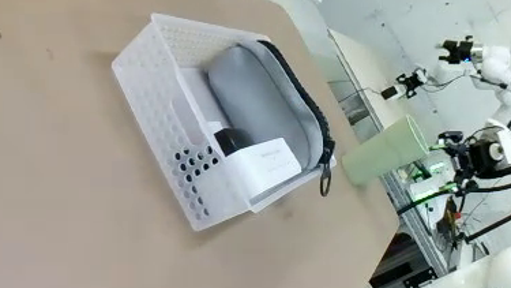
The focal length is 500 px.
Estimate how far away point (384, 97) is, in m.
2.305
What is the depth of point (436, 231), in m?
2.278
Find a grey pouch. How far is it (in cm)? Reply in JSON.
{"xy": [258, 90], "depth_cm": 62.3}
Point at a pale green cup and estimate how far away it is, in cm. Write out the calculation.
Position in the image: (399, 145)
Opposite edges: (375, 136), (392, 170)
Apparent size = √((392 − 375)² + (170 − 136)²) = 38 px
True size ≈ 7.5 cm
Depth = focal length × true size / apparent size = 500 × 7.5 / 38 = 98.7 cm
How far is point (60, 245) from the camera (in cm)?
32.5
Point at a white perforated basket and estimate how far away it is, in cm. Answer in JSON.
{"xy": [161, 67], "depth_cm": 44.3}
